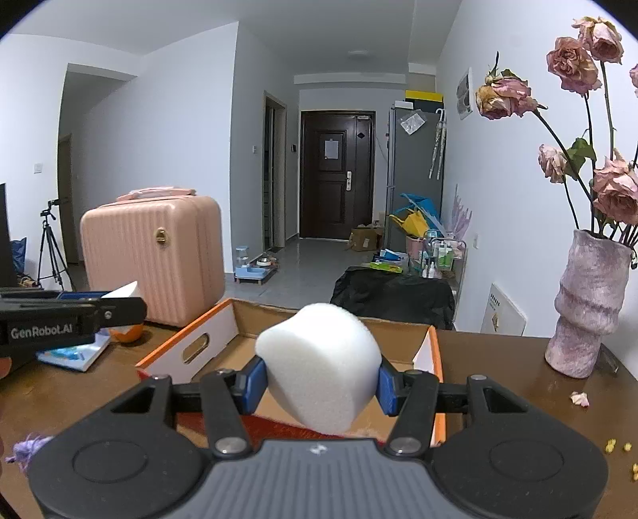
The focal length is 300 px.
**what depth is the point at <381, 261> at
Answer in meters.**
Its depth is about 2.75 m.

**Could you estimate how far the brown table near <512, 363> is from the camera? Answer in meters.**
About 0.42 m from the camera.

**The white rounded foam block near <321, 365> — depth? Answer in meters.**
It's 0.11 m away.

